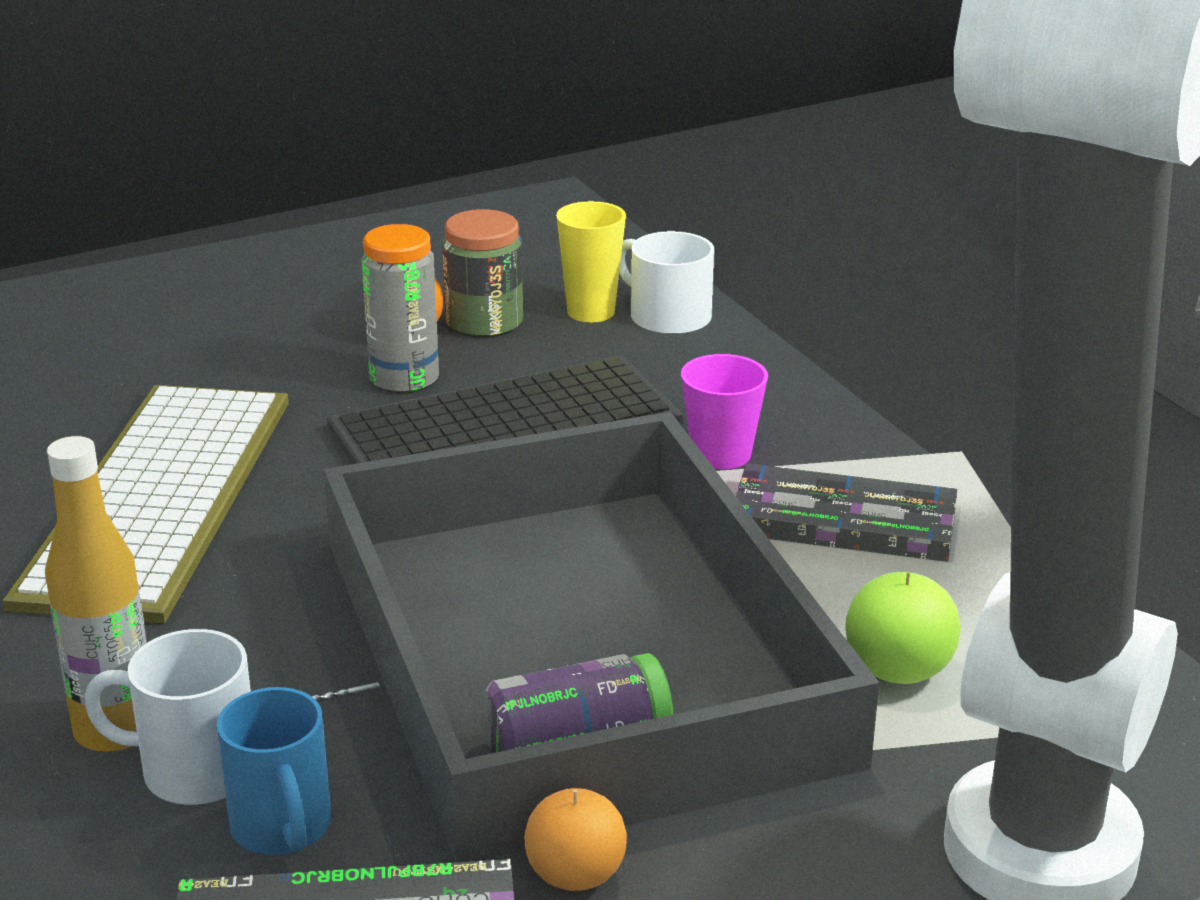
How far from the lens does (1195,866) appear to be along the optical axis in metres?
1.223

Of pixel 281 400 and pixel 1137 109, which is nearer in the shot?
pixel 1137 109

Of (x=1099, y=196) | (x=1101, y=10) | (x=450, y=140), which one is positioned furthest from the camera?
(x=450, y=140)

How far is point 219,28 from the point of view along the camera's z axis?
354.4 cm

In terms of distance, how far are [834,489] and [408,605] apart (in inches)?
15.00

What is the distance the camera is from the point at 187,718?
1.235m

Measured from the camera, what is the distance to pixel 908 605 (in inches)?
53.14

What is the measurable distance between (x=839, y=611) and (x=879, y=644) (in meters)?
0.121

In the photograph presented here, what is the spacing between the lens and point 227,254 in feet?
6.744

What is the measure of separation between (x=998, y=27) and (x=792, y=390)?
970mm

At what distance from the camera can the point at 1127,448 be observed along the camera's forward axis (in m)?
0.983

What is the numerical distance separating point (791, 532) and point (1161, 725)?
1.130 ft

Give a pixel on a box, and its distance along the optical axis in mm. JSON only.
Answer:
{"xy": [850, 511], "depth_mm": 1560}

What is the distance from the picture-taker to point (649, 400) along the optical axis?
1.734 m

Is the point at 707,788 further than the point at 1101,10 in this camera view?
Yes

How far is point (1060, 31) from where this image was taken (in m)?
0.812

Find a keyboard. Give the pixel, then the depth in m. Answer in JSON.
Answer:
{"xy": [501, 410], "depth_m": 1.717}

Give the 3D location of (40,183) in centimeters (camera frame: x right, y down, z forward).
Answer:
(-105.1, -50.0, 350.4)

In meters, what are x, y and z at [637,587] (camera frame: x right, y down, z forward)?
(0.030, 0.110, 1.493)
